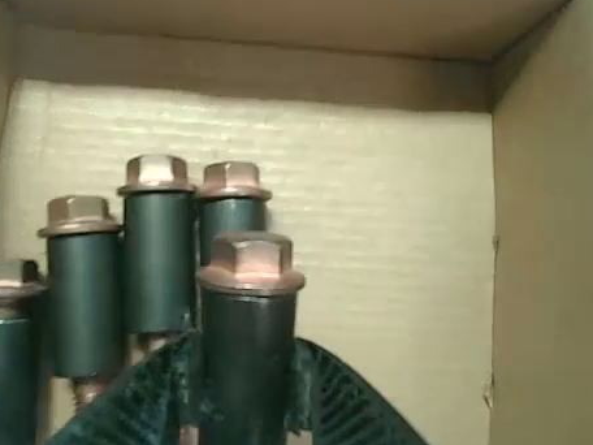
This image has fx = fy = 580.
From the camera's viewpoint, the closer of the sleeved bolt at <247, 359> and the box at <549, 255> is the sleeved bolt.
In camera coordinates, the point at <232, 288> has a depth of 4.1 inches.
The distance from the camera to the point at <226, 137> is 6.6 inches.
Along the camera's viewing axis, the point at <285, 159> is 6.7 inches out.
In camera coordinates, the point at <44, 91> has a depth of 6.5 inches.
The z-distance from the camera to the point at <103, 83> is 6.6 inches.
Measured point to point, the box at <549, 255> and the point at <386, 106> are 2.5 inches apart.
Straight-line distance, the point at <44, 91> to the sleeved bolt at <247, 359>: 4.2 inches.
